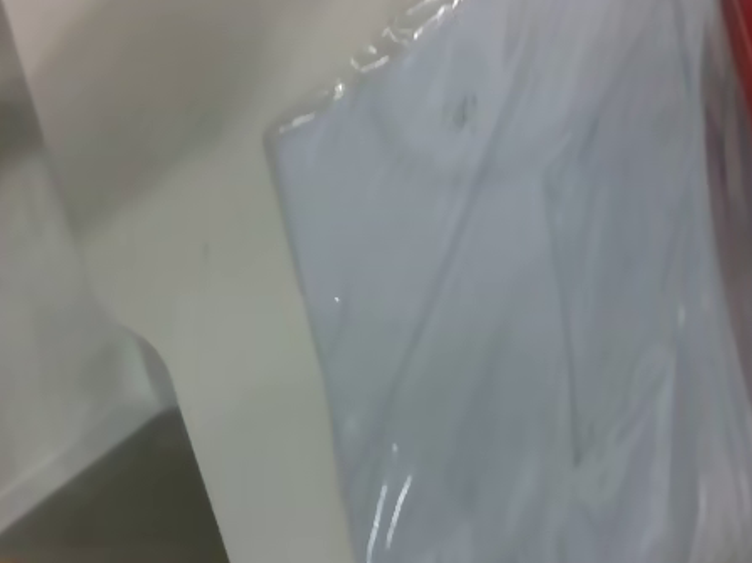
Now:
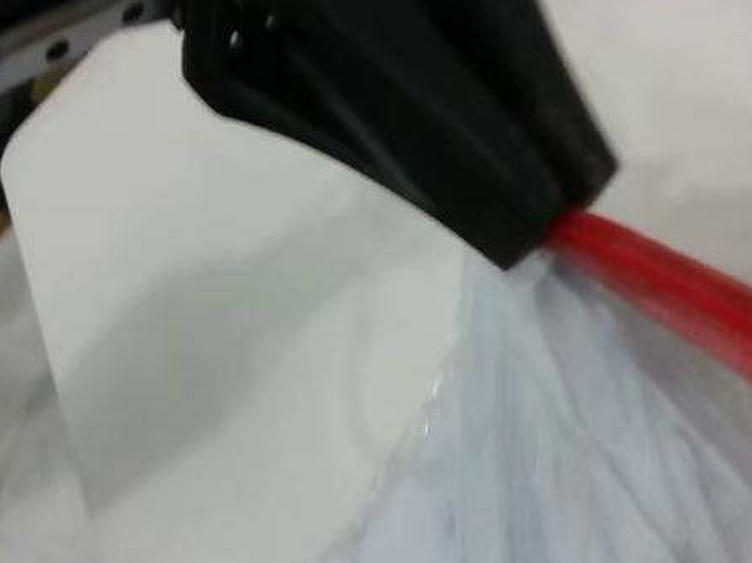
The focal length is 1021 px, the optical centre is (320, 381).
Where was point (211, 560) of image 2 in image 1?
[220, 295]
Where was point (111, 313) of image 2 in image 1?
out of view
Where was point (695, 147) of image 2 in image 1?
out of view
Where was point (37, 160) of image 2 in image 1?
out of view
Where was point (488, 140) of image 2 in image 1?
out of view
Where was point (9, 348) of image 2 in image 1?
out of view
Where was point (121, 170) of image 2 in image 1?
out of view
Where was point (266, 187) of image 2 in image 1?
out of view
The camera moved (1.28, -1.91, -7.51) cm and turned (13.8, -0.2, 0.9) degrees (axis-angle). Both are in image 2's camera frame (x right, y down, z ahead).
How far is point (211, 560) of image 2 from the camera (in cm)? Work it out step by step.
In image 1: (220, 295)
Lens distortion: small
Corrected for the turn = (220, 295) rotated by (-13.8, 0.2, -0.9) degrees = (223, 544)
Disparity in y = 544 − 560 = -16 px
Pixels from centre = 544 − 381 = 163 px
Depth = (focal length × move down − pixels from centre × move ahead) ÷ disparity = (1021 × (-1.91) − 163 × (-7.51)) ÷ (-16) = (-1950.11 − (-1224.13)) ÷ (-16) = -725.98 ÷ (-16) = 45.4 cm
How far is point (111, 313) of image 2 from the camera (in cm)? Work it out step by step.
In image 1: out of view, so can't triangulate
Depth by eye ≈ 58.2 cm
